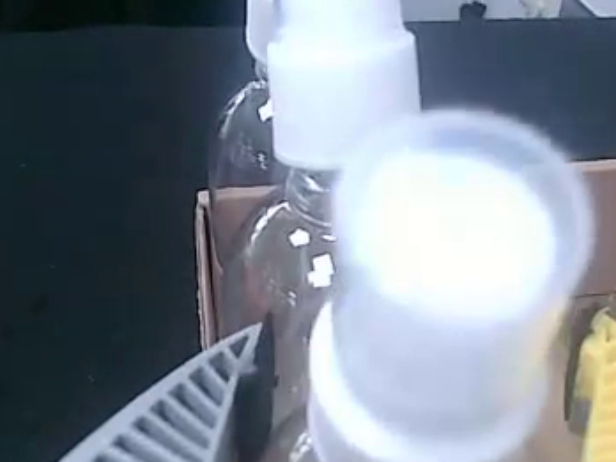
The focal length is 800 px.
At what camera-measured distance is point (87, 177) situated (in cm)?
31.1

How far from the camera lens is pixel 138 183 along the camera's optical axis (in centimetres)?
31.1

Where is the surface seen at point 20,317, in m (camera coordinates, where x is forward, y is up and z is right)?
(0.255, -0.026, -0.088)

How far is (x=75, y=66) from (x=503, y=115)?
19.8cm

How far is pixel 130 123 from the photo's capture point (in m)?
0.342

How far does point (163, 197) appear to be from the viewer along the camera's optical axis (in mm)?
305

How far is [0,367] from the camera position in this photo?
24.1 centimetres

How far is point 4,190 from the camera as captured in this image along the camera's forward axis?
303 millimetres

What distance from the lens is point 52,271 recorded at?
0.889 ft

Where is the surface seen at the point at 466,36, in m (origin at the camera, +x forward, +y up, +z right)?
(0.425, 0.105, 0.085)

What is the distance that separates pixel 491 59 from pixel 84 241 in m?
0.230

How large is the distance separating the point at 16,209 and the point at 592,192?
0.647 feet

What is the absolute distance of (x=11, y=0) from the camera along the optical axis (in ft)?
1.782

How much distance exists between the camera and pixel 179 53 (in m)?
0.393

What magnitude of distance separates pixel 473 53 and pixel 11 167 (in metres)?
0.231

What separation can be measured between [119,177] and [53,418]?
0.111 m

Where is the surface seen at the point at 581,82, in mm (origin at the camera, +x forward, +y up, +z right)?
(392, 74, 136)

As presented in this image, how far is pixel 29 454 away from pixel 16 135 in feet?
0.506
